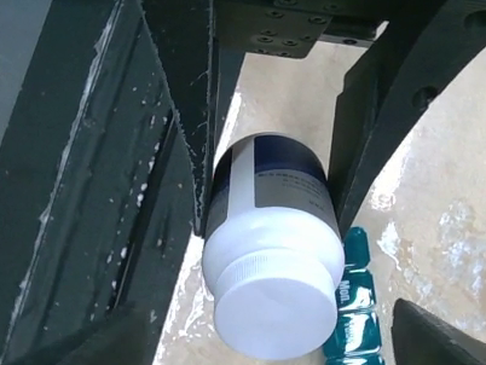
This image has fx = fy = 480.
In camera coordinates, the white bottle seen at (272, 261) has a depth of 14.2 cm.
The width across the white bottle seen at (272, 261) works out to 4.6 cm.
